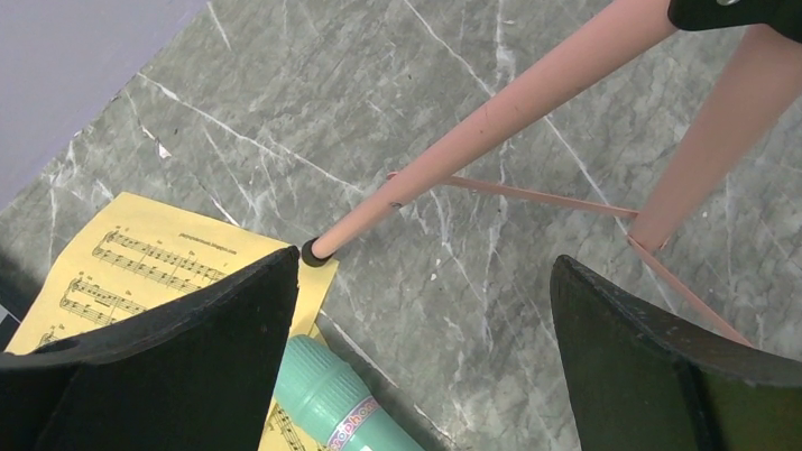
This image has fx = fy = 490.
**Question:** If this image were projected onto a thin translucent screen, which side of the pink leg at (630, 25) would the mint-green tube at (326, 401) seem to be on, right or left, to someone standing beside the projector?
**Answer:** left

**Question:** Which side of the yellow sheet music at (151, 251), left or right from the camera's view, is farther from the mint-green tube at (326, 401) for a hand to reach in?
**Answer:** left

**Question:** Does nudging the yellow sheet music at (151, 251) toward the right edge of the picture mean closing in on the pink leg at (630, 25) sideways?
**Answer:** yes

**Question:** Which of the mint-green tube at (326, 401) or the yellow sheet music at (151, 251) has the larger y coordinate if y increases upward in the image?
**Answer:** the yellow sheet music

